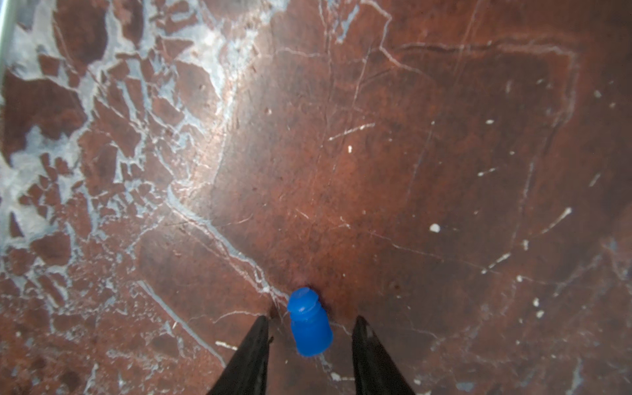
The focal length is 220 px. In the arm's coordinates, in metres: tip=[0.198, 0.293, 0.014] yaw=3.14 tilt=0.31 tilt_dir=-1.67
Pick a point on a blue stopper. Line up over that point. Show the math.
Blue stopper: pixel (310, 327)
Where the gripper would land: (310, 325)
Gap right in the picture ≈ 0.000 m
Gap up in the picture ≈ 0.004 m
Picture right, in the arm's axes = (cos(yaw), sin(yaw)) = (cos(3.14), sin(3.14)) = (-1.000, 0.002)
Picture up, in the arm's axes = (-sin(yaw), cos(yaw)) = (-0.002, -1.000)
Move = gap right × picture right + gap up × picture up = 0.000 × (-1.000, 0.002) + 0.004 × (-0.002, -1.000) = (0.000, -0.004) m
Target = tip + move = (0.198, 0.293) + (0.000, -0.004) = (0.198, 0.289) m
Length of the move = √(0.000² + (-0.004)²) = 0.004 m
Lined up to begin with (within 0.02 m)? 0.004 < 0.02, so yes
